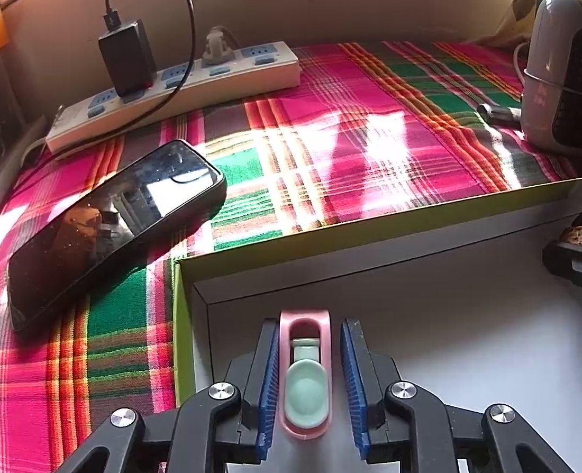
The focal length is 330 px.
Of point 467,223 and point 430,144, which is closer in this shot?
point 467,223

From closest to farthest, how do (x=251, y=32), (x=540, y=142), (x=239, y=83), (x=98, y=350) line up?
1. (x=98, y=350)
2. (x=540, y=142)
3. (x=239, y=83)
4. (x=251, y=32)

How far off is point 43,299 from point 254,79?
0.759ft

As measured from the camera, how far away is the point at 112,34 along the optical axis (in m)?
0.21

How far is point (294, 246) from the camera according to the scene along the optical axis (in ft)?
0.41

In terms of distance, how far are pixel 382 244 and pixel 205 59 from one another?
25.0 centimetres

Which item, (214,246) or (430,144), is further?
(430,144)

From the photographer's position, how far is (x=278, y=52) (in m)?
0.28

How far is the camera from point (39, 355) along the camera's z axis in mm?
130

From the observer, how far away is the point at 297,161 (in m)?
0.20

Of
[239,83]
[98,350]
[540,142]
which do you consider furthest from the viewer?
[239,83]

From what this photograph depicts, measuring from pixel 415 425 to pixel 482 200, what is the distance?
103mm

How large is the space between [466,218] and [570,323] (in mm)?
79

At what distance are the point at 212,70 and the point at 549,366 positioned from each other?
12.62 inches

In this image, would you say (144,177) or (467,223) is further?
(144,177)

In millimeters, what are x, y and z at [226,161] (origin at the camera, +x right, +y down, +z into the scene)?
(-43, -50, 209)

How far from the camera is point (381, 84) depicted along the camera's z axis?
0.27m

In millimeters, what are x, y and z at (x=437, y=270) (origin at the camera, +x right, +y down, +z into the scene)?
(68, 15, 140)

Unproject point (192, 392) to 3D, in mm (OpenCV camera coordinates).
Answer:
(-34, 52, 98)

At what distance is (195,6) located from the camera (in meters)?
0.33

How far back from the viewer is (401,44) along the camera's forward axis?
0.35m

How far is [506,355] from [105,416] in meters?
0.18

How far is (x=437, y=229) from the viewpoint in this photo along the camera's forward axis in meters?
0.13
